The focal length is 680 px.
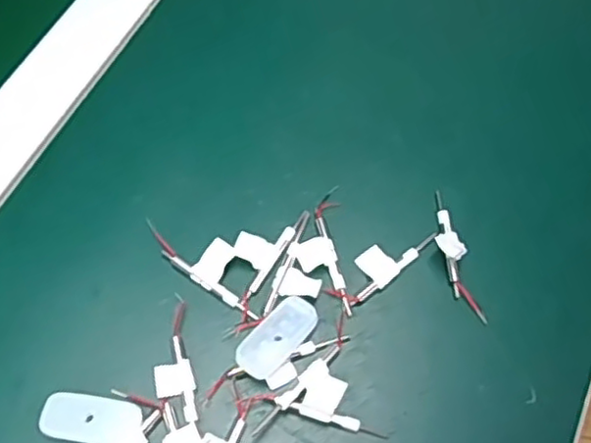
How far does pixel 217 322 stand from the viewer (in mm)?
324

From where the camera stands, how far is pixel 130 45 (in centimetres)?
39.2

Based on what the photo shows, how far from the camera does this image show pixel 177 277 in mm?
332

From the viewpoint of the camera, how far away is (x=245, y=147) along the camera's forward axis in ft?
1.233

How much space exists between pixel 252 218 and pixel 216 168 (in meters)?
0.038

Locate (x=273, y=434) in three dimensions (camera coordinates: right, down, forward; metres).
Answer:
(-0.010, 0.096, 0.306)

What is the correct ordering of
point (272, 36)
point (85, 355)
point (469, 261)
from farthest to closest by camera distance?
point (272, 36), point (469, 261), point (85, 355)

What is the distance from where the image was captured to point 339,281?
33.7 centimetres

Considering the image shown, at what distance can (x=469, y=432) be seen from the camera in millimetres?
310

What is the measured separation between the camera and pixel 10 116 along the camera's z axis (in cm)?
36.6

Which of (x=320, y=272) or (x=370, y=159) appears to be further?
(x=370, y=159)

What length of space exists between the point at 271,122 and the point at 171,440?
0.180m

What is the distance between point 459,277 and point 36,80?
24.8 centimetres

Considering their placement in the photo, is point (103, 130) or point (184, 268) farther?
point (103, 130)

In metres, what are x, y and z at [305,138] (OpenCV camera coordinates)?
(0.006, -0.046, 0.382)

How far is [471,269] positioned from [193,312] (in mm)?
141

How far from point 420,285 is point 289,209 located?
0.078 meters

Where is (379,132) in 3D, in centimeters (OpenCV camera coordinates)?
(4.8, -5.0, 38.6)

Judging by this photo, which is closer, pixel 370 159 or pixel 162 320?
pixel 162 320

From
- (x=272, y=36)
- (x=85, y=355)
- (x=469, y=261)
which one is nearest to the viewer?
(x=85, y=355)

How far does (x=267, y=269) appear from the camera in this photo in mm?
336

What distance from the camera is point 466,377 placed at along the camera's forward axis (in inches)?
12.68

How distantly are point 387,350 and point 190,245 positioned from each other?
0.109m
